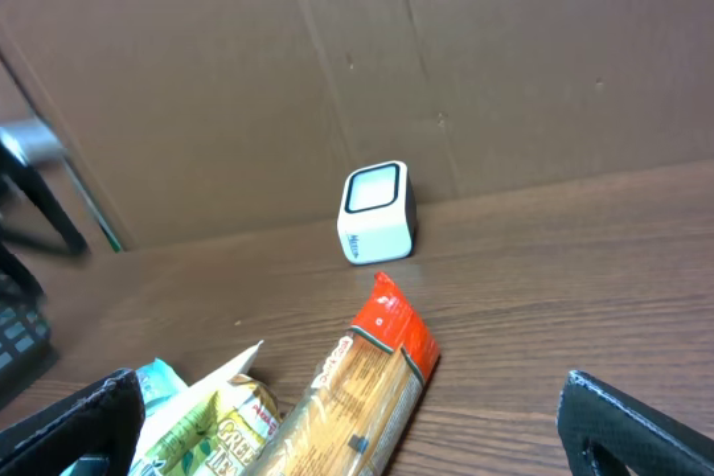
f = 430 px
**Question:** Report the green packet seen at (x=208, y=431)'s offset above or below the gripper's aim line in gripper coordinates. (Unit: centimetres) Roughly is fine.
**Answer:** Shift 19 cm down.

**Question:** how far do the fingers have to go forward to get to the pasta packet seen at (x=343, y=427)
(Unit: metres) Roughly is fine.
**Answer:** Around 0.13 m forward.

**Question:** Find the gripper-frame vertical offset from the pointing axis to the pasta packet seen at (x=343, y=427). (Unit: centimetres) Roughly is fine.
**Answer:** It's 15 cm down.

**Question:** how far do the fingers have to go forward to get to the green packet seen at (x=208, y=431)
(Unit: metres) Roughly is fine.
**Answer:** Around 0.15 m forward.

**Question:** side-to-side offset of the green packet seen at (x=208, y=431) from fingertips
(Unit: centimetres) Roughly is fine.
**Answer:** Something like 10 cm left.

